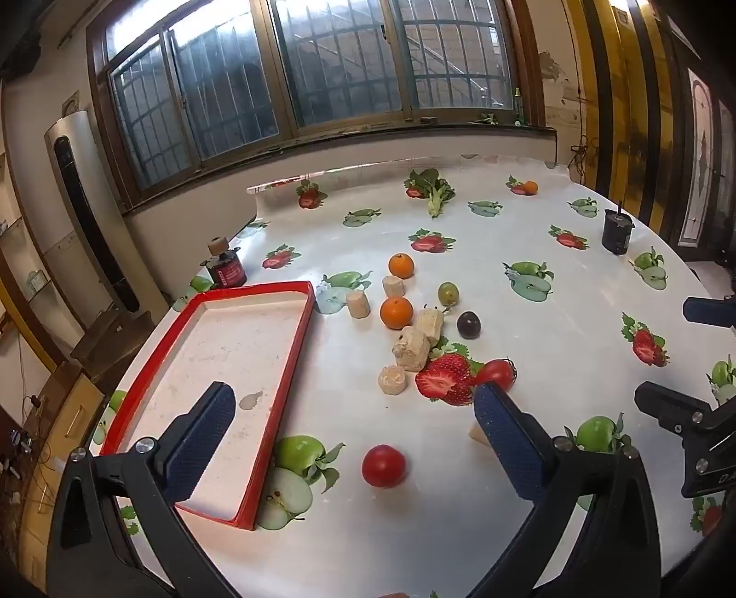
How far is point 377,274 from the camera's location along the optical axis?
0.405 metres

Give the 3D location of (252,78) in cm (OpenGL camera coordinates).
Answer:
(-58.6, 129.3, -118.5)

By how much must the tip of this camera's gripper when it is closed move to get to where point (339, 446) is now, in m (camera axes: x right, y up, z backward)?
(-0.012, -0.087, -0.087)

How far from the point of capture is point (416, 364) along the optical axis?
0.835 feet

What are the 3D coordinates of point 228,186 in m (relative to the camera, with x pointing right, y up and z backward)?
(-0.720, 0.662, -1.423)

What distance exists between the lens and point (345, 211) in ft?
2.080

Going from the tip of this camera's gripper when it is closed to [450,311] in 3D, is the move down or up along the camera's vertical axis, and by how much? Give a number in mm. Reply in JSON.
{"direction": "up", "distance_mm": 23}

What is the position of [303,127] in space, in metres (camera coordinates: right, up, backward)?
(-0.271, 0.949, -1.318)

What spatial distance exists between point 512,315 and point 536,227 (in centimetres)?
26.6

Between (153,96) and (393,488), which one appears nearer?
(393,488)

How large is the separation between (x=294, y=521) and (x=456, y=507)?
0.123 m

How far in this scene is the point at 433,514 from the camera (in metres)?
0.157

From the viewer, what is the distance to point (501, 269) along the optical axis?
36.0 centimetres

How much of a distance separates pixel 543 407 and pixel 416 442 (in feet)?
0.395

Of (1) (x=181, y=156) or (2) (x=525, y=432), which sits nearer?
(2) (x=525, y=432)

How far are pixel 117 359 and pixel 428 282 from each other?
3.819ft

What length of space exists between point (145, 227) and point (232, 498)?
211.9 cm

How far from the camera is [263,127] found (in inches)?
54.41

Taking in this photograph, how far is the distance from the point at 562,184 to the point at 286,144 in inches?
50.18

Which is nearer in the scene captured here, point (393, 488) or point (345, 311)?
point (393, 488)

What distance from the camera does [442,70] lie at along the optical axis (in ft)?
3.589

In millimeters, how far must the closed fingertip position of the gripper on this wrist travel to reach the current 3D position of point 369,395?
135

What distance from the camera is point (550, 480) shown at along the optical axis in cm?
5.1

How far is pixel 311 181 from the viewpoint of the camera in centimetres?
66.0

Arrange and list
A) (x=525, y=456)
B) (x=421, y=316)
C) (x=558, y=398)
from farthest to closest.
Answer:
1. (x=421, y=316)
2. (x=558, y=398)
3. (x=525, y=456)

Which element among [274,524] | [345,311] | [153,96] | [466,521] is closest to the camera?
[466,521]

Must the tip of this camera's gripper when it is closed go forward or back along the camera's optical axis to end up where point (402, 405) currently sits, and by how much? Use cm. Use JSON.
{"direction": "forward", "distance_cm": 10.7}
